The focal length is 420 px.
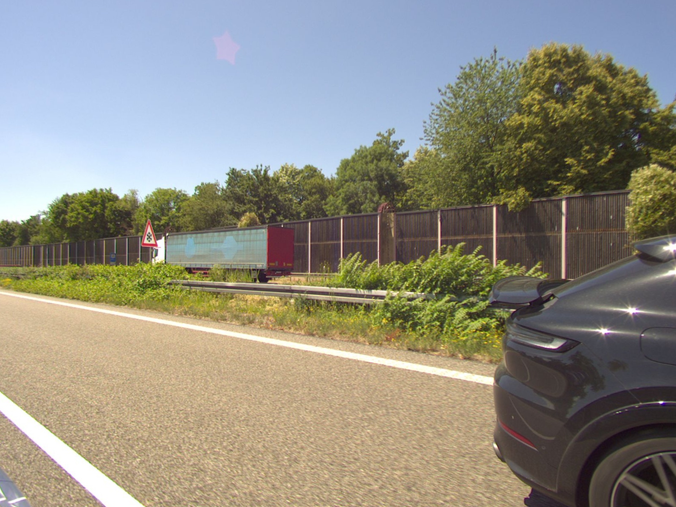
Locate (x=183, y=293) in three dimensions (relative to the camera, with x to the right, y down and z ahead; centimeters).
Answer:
(-497, 125, 1342)

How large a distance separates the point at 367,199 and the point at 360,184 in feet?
8.66

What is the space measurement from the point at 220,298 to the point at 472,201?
23366 mm

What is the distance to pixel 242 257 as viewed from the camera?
30.6 meters

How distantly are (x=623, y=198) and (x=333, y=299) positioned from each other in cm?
2044

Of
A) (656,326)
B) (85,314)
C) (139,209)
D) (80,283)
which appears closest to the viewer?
(656,326)

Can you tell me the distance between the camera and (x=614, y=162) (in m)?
25.5

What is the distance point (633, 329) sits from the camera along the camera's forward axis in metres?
1.93

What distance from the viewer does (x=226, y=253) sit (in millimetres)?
31841

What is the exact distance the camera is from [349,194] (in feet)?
175

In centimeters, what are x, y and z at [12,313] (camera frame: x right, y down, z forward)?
(-929, 166, 1169)

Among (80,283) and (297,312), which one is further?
(80,283)

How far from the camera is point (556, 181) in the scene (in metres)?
25.9

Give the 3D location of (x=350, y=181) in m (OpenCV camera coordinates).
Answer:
(1.51, -9.08, 55.22)

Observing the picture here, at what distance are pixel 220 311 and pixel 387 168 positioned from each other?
44409mm

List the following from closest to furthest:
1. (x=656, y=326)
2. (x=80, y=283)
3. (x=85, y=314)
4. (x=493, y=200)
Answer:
(x=656, y=326)
(x=85, y=314)
(x=80, y=283)
(x=493, y=200)

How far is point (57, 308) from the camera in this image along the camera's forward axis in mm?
13074

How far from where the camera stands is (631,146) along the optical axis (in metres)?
25.8

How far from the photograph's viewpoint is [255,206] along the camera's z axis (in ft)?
154

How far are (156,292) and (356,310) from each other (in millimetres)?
7924

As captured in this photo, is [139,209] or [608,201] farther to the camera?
[139,209]

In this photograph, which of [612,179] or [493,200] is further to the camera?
[493,200]

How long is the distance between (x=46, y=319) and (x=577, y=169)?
2558cm
